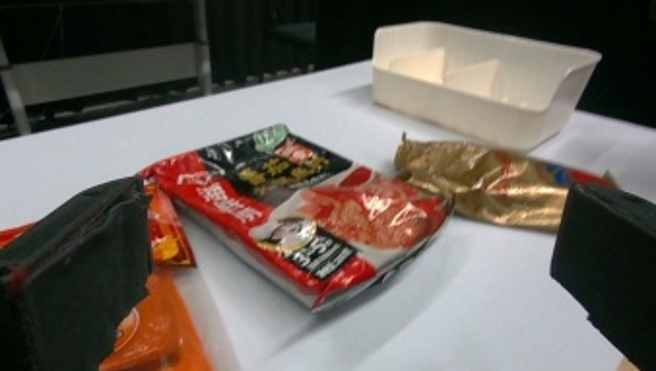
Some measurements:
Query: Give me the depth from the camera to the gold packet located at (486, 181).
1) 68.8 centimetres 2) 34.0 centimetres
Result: 2)
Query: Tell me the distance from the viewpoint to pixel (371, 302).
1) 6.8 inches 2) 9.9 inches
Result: 2)
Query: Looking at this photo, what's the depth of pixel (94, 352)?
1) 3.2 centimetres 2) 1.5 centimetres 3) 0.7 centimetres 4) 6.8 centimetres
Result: 4)
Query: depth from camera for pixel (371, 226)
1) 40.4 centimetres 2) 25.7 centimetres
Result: 2)
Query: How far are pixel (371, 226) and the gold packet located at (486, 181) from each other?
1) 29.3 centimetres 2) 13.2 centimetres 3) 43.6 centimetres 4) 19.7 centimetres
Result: 2)
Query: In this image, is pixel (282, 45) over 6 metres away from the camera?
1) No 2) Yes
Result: 1)
